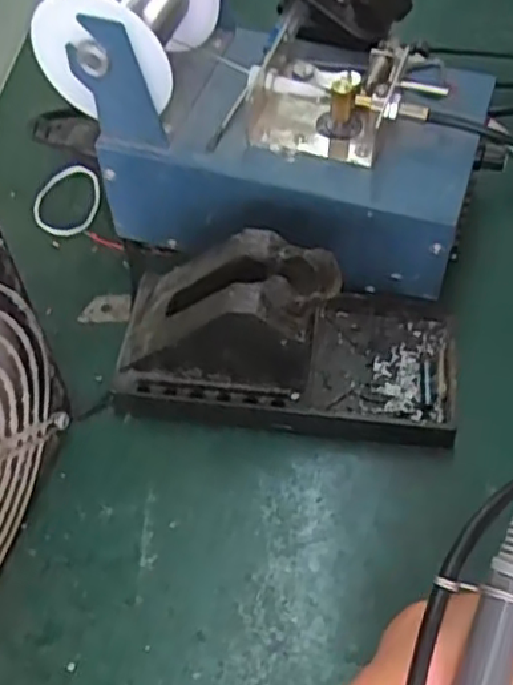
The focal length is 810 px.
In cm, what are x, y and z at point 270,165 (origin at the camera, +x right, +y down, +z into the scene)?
(0.7, -8.5, 39.0)

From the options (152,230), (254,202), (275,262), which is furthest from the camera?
(152,230)

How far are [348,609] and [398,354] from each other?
0.420ft

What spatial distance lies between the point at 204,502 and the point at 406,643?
0.152 meters

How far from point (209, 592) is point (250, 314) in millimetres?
117

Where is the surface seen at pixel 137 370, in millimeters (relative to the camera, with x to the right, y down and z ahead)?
(-55, 13, 376)

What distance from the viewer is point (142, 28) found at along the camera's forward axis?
349mm

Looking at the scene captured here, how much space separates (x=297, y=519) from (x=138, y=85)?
207 millimetres

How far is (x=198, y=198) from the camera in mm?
404

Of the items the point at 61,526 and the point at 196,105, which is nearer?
the point at 61,526

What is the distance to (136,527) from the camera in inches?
13.85

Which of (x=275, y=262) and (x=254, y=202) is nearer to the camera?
(x=275, y=262)

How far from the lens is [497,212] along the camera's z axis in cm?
49.0

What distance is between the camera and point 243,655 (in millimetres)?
317

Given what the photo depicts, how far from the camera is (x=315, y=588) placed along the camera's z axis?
0.333m

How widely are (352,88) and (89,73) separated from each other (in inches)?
4.82

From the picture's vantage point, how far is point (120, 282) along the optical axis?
439mm

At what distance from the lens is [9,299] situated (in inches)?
11.90

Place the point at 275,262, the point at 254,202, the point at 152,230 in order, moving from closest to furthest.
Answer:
the point at 275,262
the point at 254,202
the point at 152,230

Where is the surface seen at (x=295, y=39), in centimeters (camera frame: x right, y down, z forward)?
(2.2, -16.5, 44.5)

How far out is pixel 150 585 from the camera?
13.22 inches

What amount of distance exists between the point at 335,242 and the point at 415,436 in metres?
0.103
